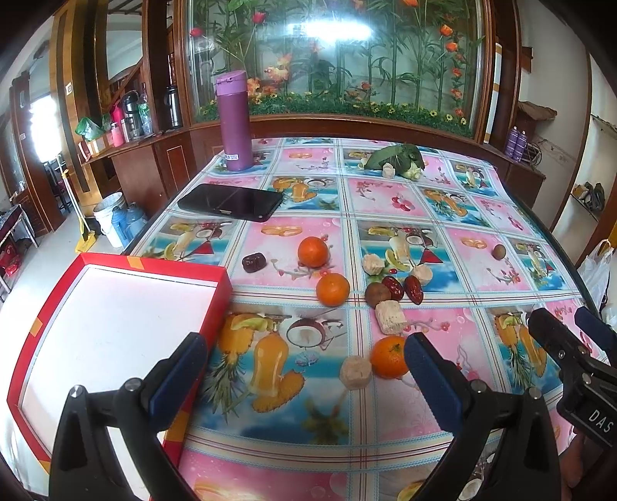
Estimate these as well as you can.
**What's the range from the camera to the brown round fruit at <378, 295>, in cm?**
21.1 cm

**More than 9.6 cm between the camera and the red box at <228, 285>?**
yes

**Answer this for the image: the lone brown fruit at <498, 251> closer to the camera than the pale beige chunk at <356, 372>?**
no

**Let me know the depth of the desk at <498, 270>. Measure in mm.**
257 mm

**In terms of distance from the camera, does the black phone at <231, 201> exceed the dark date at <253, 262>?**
yes

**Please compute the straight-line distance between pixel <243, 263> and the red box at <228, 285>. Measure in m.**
0.048 m

